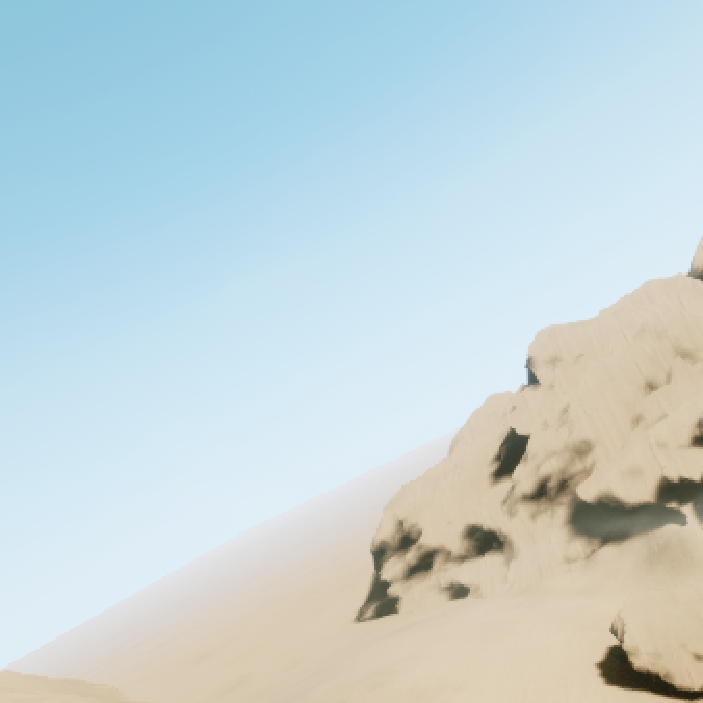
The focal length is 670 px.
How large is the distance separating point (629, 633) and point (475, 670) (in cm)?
1292

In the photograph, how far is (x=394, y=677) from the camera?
48714mm

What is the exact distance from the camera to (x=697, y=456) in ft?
197

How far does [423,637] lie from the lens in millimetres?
60320

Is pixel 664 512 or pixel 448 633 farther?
pixel 664 512

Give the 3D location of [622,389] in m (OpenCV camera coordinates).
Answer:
(32.59, 4.94, 75.90)

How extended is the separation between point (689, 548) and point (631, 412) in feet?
79.0

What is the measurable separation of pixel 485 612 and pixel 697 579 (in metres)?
22.2

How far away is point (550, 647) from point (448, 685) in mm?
8057

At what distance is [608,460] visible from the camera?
239 ft

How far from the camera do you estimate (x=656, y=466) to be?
210 ft

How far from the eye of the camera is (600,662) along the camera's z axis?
3996 centimetres

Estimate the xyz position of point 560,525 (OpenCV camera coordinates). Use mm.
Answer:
(25174, 21069, 74794)

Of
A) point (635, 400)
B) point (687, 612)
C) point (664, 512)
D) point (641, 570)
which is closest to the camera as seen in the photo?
point (687, 612)

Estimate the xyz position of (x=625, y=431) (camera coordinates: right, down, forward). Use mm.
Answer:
(32651, 9800, 74793)

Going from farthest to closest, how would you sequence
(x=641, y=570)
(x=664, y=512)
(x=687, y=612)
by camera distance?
(x=664, y=512) > (x=641, y=570) > (x=687, y=612)

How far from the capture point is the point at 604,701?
34.7 meters

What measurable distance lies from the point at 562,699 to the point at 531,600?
28.1 m

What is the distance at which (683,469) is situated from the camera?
59.8 meters

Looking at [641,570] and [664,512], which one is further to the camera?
[664,512]

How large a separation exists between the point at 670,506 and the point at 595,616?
17.0m

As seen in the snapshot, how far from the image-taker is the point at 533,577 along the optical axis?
7019 cm
